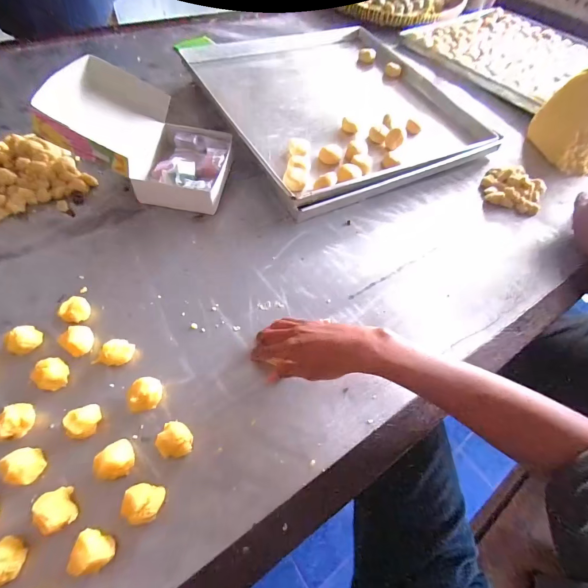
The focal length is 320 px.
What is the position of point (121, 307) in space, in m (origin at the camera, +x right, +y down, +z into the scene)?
(-0.227, 0.018, 0.419)

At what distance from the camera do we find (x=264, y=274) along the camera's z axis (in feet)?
1.523

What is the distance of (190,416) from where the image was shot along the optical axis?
1.151 feet

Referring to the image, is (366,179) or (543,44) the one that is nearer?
(366,179)

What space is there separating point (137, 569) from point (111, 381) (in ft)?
0.592

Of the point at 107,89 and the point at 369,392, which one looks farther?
the point at 107,89

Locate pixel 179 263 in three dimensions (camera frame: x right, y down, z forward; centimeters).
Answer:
(-16.6, -4.5, 46.1)

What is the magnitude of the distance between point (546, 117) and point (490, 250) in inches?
15.60

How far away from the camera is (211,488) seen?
0.312m

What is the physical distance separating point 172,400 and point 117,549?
0.436 feet

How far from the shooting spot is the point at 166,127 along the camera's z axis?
1.932 ft

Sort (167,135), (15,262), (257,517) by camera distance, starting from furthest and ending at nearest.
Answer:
(167,135) > (15,262) > (257,517)

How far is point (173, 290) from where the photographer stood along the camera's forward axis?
43.8 centimetres

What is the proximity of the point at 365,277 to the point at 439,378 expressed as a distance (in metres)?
0.195

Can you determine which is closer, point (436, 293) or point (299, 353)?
point (299, 353)

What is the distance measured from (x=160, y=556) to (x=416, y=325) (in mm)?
380

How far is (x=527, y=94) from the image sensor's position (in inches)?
30.67

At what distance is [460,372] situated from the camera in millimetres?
322

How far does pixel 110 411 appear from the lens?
350mm

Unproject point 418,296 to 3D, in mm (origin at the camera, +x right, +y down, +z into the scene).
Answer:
(183, 4, 470)

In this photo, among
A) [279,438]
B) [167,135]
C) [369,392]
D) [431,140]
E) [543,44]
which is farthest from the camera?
[543,44]

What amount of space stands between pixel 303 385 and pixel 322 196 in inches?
11.58

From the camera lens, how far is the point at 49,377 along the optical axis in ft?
1.125
